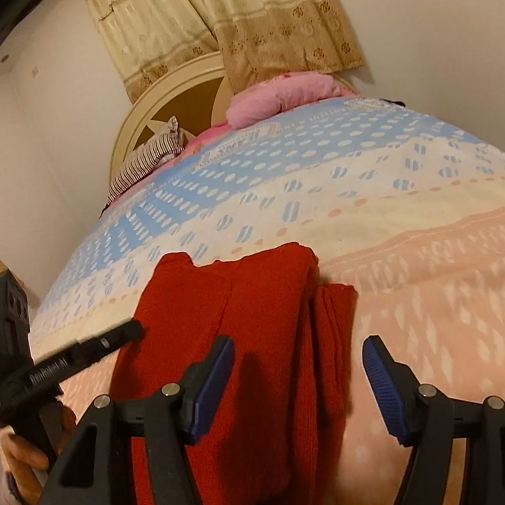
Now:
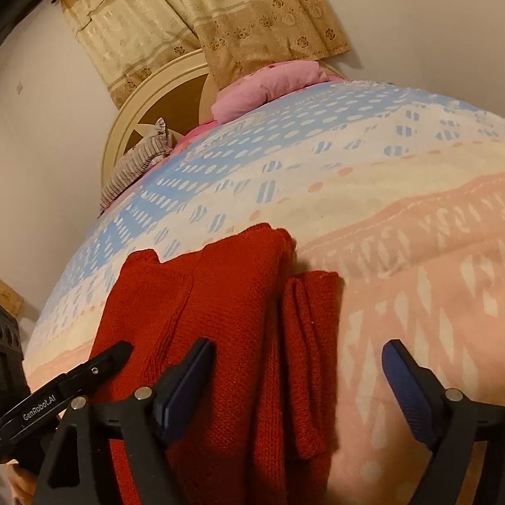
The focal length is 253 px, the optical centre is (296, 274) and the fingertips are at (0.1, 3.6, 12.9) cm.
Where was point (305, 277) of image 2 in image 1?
[329, 287]
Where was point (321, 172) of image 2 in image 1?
[339, 200]
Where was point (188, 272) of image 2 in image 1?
[225, 278]
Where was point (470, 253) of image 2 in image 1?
[453, 278]
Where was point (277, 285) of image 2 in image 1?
[305, 293]
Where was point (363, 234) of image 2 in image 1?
[373, 257]
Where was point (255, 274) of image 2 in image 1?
[287, 283]
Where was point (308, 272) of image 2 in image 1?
[329, 284]
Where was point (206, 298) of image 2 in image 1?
[243, 302]
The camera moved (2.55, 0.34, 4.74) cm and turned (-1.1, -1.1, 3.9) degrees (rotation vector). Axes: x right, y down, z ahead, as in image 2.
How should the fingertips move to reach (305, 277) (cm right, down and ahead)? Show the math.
In image 1: (329, 287)
Lens distortion: small
Corrected for the turn = (329, 287) rotated by (1.1, 1.1, -3.9) degrees = (335, 280)
Shift in x = 335 - 305 = 30 px
Pixels from centre = 335 - 296 = 39 px
Depth = (focal length * move right - pixels from centre * move ahead) / shift = (253 * 2.55 - 39 * 4.74) / 30 = (645.15 - 184.86) / 30 = 460.29 / 30 = 15.3 cm
Right of the camera = (x - centre x) * depth / focal length = (305 - 296) * 15.3 / 253 = 0.5 cm
Down from the camera = (y - centre y) * depth / focal length = (277 - 274) * 15.3 / 253 = 0.2 cm
From the fingertips = (right, down, depth) - fingertips = (0.5, 0.2, 15.3) - (0.1, 3.6, 12.9) = (0.4, -3.4, 2.4) cm
Between the fingers? no
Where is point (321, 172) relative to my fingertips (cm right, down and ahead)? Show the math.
In image 1: (339, 200)
Lens distortion: small
Corrected for the turn = (339, 200) rotated by (1.1, 1.1, -3.9) degrees = (339, 191)
Shift in y = 191 - 172 = 19 px
Pixels from centre = 191 - 274 = -83 px
Depth = (focal length * move down - pixels from centre * move ahead) / shift = (253 * 0.34 - (-83) * 4.74) / 19 = (86.02 - (-393.42)) / 19 = 479.44 / 19 = 25.2 cm
Right of the camera: about 2.6 cm
Down from the camera: about -10.9 cm
From the fingertips = (right, down, depth) - fingertips = (2.6, -10.9, 25.2) - (0.1, 3.6, 12.9) = (2.5, -14.5, 12.3) cm
Between the fingers? no
